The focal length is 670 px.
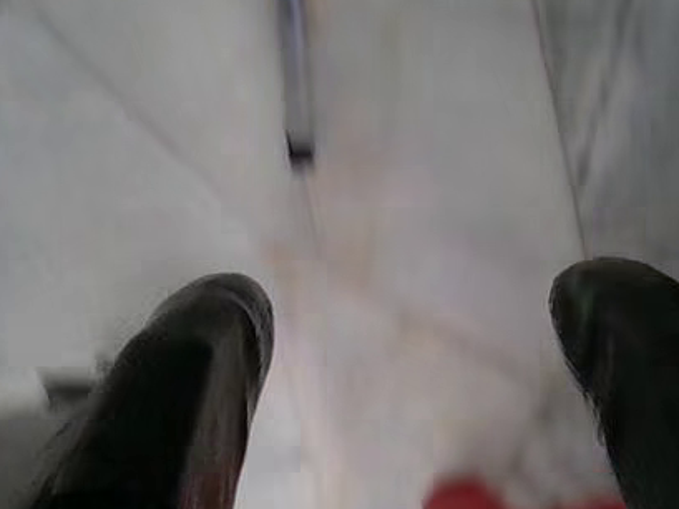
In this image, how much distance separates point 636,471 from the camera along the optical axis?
0.256 feet

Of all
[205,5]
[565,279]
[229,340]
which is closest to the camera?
[229,340]

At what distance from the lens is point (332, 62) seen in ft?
2.10

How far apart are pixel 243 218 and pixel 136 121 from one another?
0.13m

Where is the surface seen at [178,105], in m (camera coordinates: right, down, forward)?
(-0.150, -0.140, 0.634)

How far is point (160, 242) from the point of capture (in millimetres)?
643

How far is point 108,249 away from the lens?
0.64 m

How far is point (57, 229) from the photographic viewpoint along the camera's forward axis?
635 mm

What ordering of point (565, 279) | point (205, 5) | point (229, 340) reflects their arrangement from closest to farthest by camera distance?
point (229, 340)
point (565, 279)
point (205, 5)

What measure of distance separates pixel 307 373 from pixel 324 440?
0.07 metres

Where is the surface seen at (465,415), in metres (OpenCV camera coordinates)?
(0.129, 0.164, 0.683)

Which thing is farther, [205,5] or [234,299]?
[205,5]

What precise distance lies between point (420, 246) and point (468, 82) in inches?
6.48

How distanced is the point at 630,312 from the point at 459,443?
0.64 m

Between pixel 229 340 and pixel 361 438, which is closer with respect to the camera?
pixel 229 340

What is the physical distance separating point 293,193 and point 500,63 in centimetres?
23.6

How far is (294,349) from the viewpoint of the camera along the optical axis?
663 mm

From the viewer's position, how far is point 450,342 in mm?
675

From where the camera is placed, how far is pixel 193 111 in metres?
0.64

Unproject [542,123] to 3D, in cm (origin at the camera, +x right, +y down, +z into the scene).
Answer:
(20.0, -12.9, 66.9)

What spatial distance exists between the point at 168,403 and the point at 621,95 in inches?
27.72

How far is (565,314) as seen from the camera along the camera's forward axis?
4.00 inches

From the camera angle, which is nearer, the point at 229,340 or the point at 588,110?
the point at 229,340
